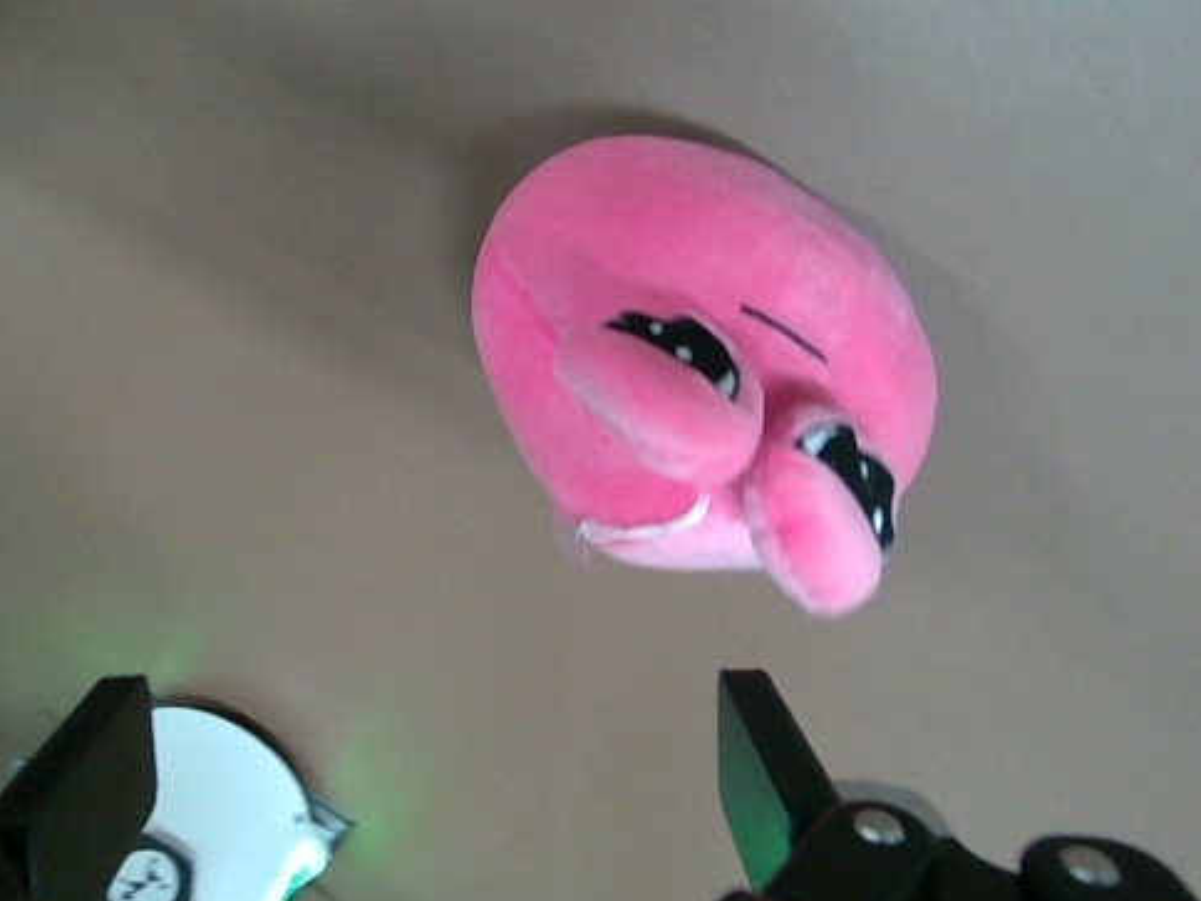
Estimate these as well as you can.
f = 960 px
### What would you say the width of the toy is? Reply in plain English.
The estimated width of the toy is 0.177 metres.

### From the camera, how far is the toy? Reply in plain English.
The depth of the toy is 0.267 metres.

